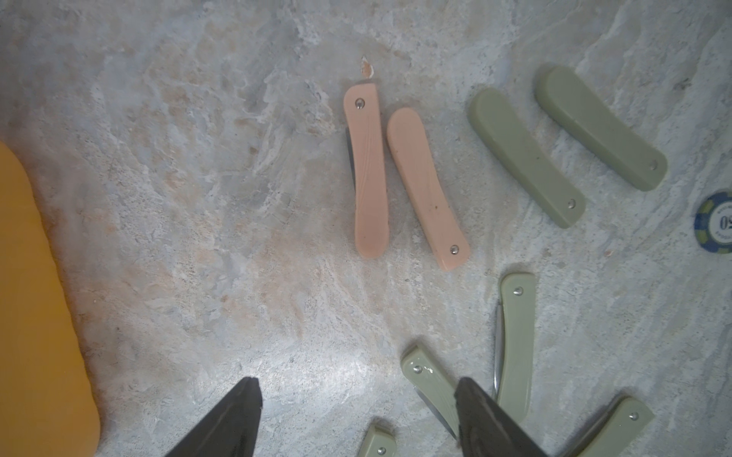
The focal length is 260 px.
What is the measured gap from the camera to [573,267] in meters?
0.18

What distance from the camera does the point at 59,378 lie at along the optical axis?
6.00 inches

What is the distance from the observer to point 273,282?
0.18 m

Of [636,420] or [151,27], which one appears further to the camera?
[636,420]

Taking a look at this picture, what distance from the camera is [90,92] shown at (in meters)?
0.16

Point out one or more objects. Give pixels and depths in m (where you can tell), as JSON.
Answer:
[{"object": "green knife", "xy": [430, 380], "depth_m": 0.174}, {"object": "blue poker chip", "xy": [719, 224]}]

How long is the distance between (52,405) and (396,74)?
0.902ft

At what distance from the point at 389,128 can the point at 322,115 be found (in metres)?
0.04

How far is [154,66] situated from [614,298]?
1.128 feet

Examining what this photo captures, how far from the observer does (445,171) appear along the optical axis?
0.17 meters

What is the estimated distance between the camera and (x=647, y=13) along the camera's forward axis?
16.8cm

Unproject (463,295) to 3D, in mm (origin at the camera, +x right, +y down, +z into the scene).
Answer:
(74, 37, 179)

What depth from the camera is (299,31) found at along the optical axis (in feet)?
0.54

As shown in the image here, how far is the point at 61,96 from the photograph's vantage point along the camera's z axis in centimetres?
16.4

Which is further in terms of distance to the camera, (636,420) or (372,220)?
(636,420)

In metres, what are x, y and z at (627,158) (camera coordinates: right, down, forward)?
(0.178, -0.049, 0.168)

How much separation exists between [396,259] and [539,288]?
4.08 inches
